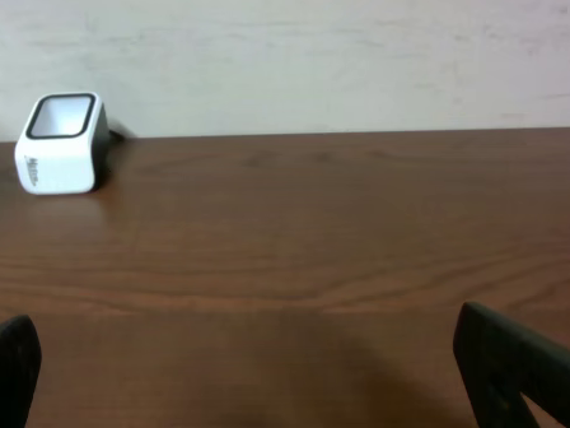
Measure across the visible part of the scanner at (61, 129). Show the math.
Actual size: about 12.3 cm
Edge pixels: (61, 94), (61, 192)
Apparent size = 192 - 94 = 98 px
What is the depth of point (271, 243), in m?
0.40
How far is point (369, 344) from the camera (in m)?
0.29
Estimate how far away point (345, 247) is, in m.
0.39
